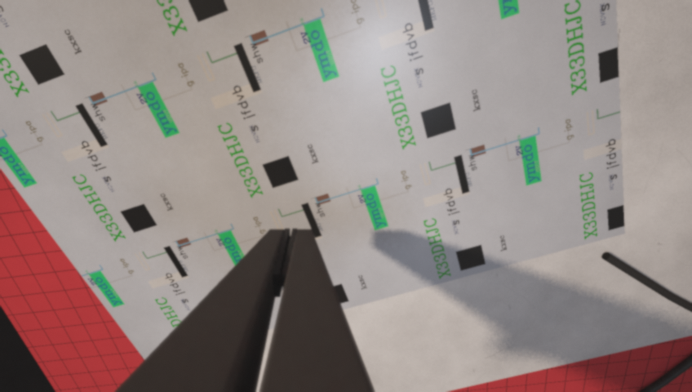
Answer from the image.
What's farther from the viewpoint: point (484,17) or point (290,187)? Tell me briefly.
Point (290,187) is further.
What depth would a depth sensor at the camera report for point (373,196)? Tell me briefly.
I'd estimate 193 mm.
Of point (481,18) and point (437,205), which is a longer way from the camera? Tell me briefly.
Point (437,205), it's more distant.
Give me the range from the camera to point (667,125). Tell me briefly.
Point (667,125) sits about 179 mm away.
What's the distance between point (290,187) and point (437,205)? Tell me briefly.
Straight line: 78 mm.
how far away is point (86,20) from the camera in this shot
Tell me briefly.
Close to 159 mm.
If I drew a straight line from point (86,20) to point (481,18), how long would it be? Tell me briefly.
They're about 170 mm apart.
